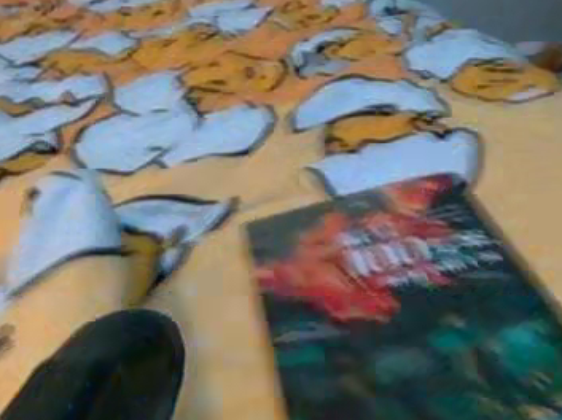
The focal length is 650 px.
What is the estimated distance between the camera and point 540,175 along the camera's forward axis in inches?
16.80

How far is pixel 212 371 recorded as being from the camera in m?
0.30

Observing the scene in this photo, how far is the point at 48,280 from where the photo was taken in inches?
10.88

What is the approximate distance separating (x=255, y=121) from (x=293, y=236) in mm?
213

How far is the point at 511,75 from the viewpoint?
2.064ft

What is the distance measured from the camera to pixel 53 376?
0.08 m

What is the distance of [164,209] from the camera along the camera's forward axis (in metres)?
0.44

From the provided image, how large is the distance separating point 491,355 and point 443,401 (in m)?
0.03

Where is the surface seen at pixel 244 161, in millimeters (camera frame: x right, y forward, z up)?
(-27, 500, 36)

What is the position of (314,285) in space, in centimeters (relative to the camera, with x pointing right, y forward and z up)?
(1.8, 34.1, -4.1)

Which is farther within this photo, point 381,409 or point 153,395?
point 381,409

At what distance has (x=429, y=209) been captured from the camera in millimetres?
383

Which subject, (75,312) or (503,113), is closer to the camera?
(75,312)

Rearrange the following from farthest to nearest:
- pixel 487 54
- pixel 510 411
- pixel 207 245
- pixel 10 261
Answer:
pixel 487 54 > pixel 207 245 > pixel 10 261 > pixel 510 411

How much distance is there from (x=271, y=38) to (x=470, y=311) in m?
0.59

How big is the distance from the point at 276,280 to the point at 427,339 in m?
0.09

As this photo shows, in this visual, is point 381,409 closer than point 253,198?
Yes

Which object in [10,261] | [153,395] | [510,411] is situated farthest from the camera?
[10,261]

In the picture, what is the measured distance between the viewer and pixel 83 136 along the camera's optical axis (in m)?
0.60

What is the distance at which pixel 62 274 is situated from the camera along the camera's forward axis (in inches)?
10.89

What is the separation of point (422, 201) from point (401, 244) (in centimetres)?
4.5

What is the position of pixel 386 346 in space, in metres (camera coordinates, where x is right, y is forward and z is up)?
(0.049, 0.294, -0.063)

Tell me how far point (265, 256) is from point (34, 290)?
0.14 m
